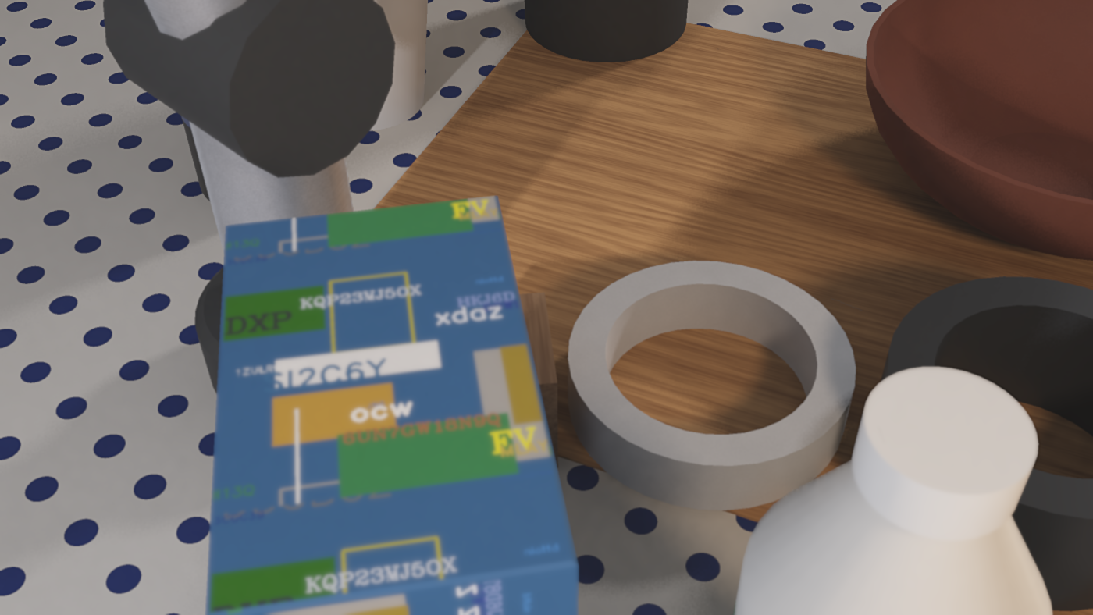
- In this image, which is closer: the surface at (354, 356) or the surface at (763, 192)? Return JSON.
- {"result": "surface at (354, 356)"}
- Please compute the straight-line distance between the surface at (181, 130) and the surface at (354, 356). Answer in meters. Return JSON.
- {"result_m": 0.389}
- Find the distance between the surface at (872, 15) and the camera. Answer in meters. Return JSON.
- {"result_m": 0.650}
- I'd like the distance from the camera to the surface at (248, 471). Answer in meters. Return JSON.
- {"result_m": 0.208}
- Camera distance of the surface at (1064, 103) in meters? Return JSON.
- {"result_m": 0.567}
